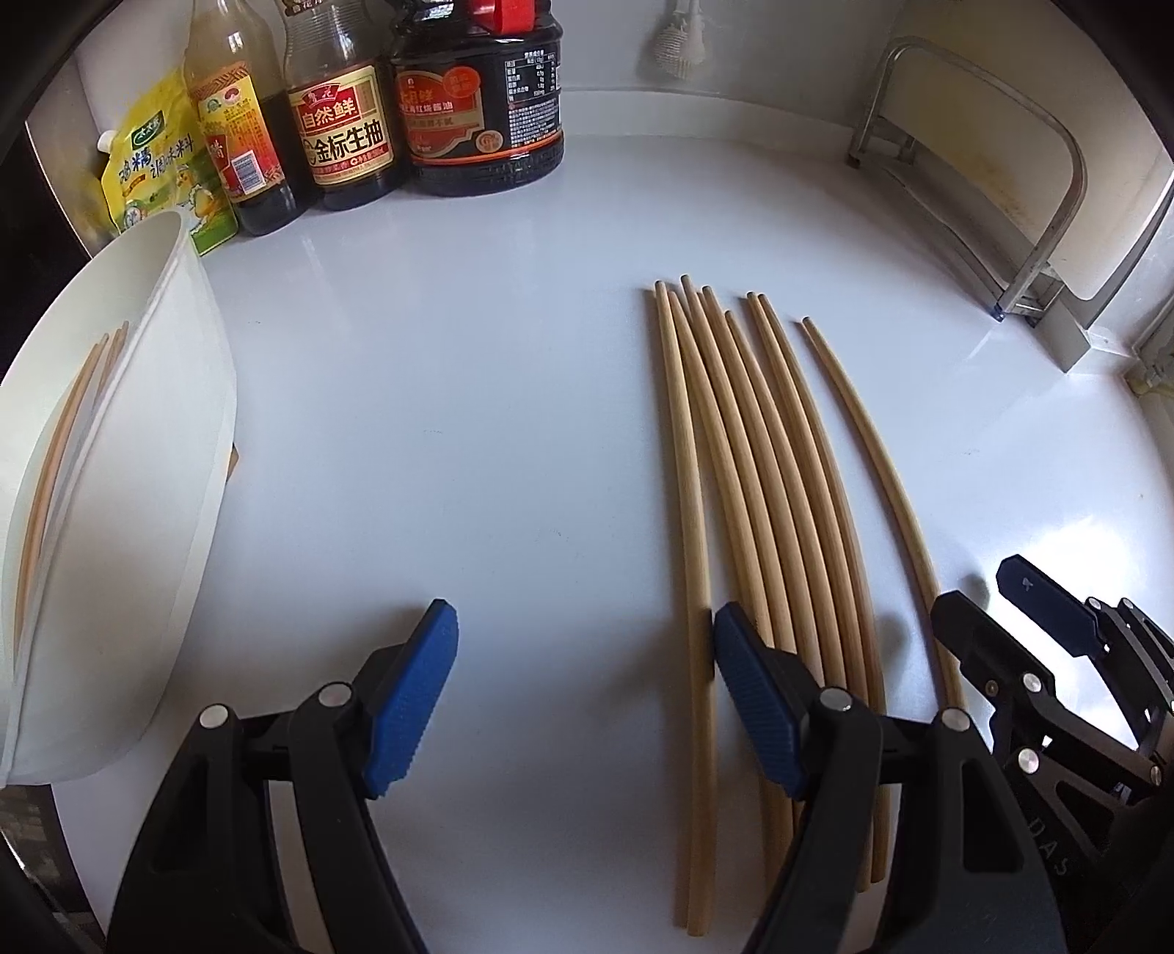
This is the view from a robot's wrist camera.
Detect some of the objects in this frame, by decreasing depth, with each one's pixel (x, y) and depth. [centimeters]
1. wooden chopstick: [822, 478], 14.0 cm
2. wooden chopstick: [703, 809], 10.0 cm
3. wooden chopstick: [778, 821], 9.5 cm

